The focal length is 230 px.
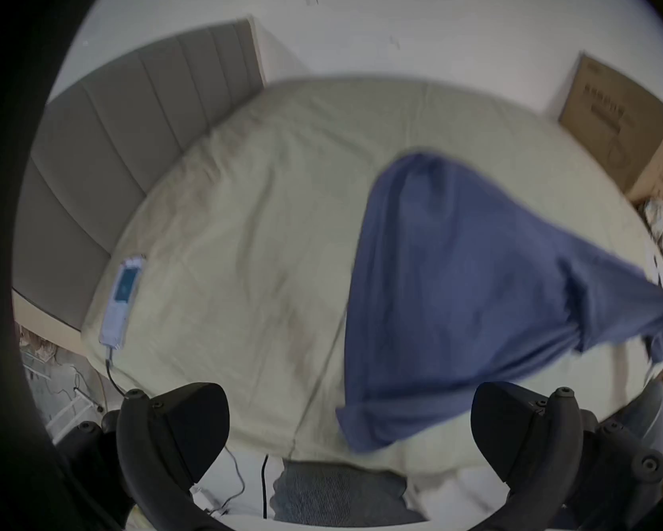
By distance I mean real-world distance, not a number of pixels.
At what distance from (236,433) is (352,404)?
110 millimetres

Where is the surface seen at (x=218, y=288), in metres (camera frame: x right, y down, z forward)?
(-0.132, 0.025, 0.243)

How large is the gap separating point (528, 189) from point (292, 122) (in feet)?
1.661

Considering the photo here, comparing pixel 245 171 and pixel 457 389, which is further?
pixel 245 171

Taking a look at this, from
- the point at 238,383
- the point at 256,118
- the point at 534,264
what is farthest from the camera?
the point at 256,118

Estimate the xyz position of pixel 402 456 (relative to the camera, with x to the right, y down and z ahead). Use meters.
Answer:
(0.055, 0.158, 0.136)

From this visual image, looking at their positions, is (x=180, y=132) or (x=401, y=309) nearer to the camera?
(x=401, y=309)

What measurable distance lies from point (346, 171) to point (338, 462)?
36.0 centimetres

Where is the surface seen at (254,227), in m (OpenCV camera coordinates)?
(-0.102, -0.050, 0.284)

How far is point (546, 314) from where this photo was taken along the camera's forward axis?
0.169m

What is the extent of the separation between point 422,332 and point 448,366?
40mm

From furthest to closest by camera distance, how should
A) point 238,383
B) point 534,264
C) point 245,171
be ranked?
point 245,171
point 534,264
point 238,383

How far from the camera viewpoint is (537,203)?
26.9 cm

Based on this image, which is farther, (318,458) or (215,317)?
(215,317)

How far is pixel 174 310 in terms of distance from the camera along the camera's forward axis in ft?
0.767

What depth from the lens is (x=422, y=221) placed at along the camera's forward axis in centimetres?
25.5

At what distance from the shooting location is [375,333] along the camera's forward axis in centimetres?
19.7

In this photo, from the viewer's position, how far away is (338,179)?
316mm

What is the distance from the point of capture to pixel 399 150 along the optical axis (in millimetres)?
348

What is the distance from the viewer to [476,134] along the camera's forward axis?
1.268ft

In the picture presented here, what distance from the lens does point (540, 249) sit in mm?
217

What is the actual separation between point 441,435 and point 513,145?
597 millimetres

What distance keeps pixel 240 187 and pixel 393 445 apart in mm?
389
